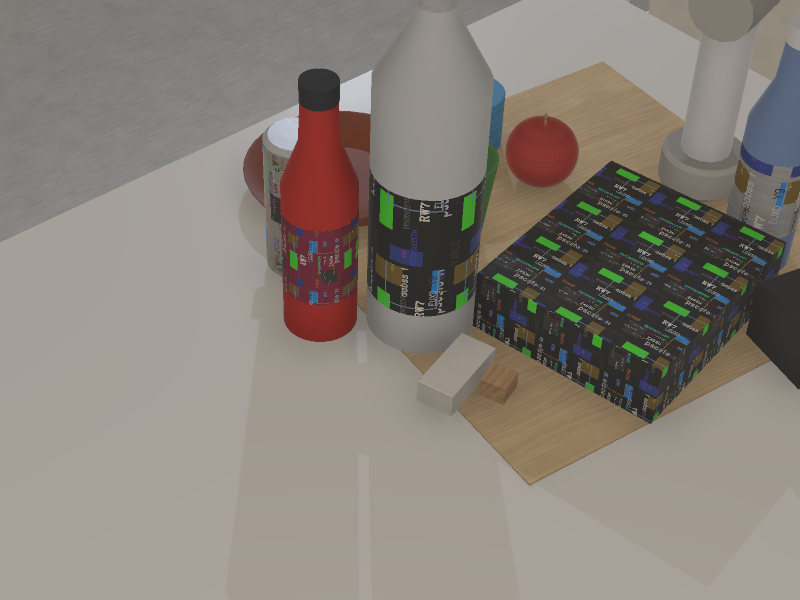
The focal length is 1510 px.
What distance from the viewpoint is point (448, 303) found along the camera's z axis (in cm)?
117.5

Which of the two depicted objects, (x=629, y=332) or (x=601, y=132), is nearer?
(x=629, y=332)

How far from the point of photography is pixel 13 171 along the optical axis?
2.601 meters

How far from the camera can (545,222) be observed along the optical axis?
124.0 centimetres

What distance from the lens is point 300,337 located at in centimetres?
121.5

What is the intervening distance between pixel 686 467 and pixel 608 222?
22.7 cm

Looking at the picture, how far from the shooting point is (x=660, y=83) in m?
1.504

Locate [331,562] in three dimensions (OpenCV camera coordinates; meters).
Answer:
(-0.048, 0.183, 1.049)

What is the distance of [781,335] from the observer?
1.187 m

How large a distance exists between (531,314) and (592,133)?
0.320m

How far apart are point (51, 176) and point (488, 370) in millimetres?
1596

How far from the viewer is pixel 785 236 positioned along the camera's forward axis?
1.266 metres

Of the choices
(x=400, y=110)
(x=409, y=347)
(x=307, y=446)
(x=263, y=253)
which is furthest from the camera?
(x=263, y=253)

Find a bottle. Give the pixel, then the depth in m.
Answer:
(319, 218), 1.127 m

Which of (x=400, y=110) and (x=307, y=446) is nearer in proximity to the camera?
(x=400, y=110)

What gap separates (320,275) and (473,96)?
20.0cm

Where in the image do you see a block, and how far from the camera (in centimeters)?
(498, 383), 115.8 centimeters

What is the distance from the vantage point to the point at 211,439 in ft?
3.710

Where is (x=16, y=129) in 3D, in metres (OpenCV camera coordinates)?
(-0.684, -0.304, 2.692)
